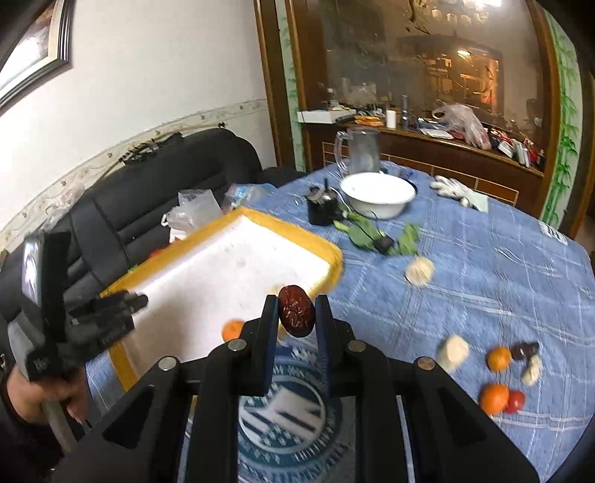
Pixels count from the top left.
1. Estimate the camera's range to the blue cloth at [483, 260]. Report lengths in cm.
29.4 centimeters
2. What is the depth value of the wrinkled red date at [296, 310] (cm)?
10.9 centimeters
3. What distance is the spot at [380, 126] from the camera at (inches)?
33.0 inches
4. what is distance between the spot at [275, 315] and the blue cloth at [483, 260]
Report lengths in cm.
38.7 centimeters
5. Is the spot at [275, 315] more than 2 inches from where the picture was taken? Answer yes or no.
yes
